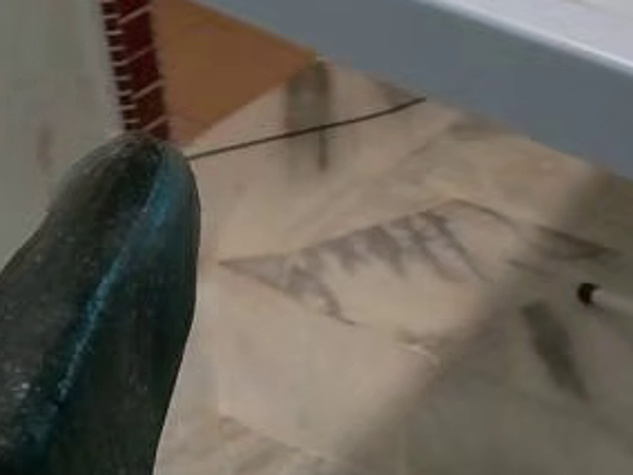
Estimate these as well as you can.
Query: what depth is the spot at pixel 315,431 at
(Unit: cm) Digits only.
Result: 102.6
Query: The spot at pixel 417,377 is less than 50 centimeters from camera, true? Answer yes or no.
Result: No.
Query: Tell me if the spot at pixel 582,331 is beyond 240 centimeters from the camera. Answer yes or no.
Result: No.
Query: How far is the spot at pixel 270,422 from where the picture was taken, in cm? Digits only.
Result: 103.5
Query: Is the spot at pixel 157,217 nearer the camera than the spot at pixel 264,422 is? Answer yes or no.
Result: Yes.
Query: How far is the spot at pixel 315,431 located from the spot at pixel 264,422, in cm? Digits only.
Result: 5.9
